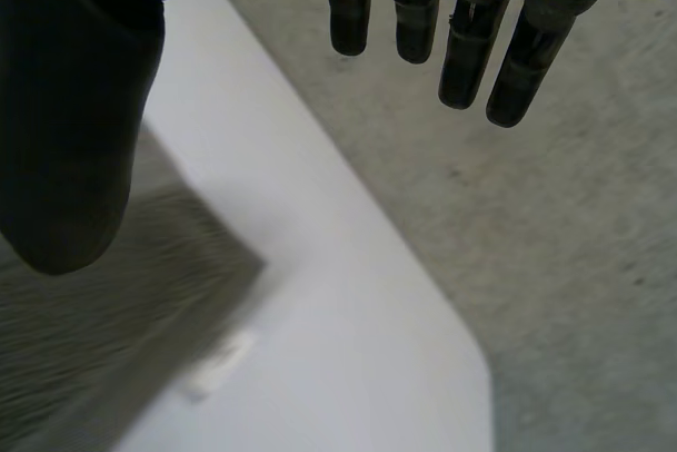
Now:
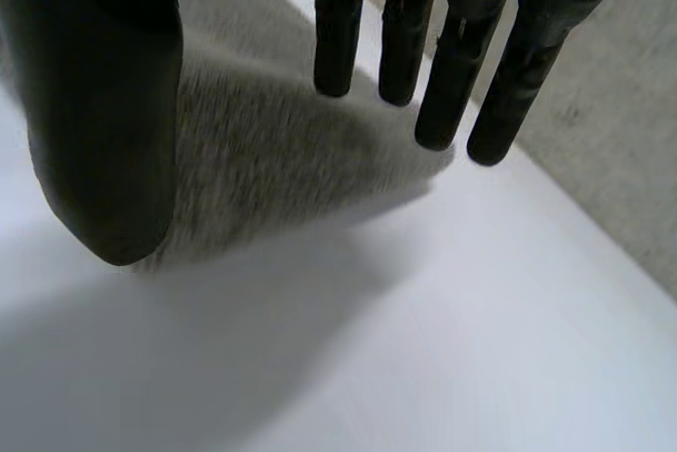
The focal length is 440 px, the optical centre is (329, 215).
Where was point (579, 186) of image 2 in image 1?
[342, 133]
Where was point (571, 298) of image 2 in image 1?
[286, 238]
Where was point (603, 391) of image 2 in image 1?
[284, 326]
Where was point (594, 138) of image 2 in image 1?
[357, 87]
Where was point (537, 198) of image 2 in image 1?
[286, 138]
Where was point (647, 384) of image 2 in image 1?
[341, 319]
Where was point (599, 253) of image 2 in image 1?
[342, 198]
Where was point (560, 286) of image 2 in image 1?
[276, 225]
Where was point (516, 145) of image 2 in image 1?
[289, 84]
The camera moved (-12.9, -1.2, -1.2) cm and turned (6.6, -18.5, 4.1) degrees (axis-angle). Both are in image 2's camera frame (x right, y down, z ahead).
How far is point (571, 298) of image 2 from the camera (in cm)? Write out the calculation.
In image 1: (286, 238)
Lens distortion: small
Corrected for the turn = (286, 238) rotated by (-6.6, 18.5, -4.1) degrees = (434, 289)
Shift in x = 434 − 571 = -137 px
Pixels from centre = 434 − 329 = 105 px
Depth = (focal length × move right − pixels from centre × move ahead) ÷ shift = (440 × (-12.9) − 105 × (-1.2)) ÷ (-137) = (-5676 − (-126)) ÷ (-137) = -5550 ÷ (-137) = 40.5 cm
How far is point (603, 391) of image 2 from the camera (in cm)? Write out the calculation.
In image 1: (284, 326)
Lens distortion: small
Corrected for the turn = (284, 326) rotated by (-6.6, 18.5, -4.1) degrees = (440, 383)
Shift in x = 440 − 603 = -163 px
Pixels from centre = 440 − 329 = 111 px
Depth = (focal length × move right − pixels from centre × move ahead) ÷ shift = (440 × (-12.9) − 111 × (-1.2)) ÷ (-163) = (-5676 − (-133.2)) ÷ (-163) = -5542.8 ÷ (-163) = 34.0 cm
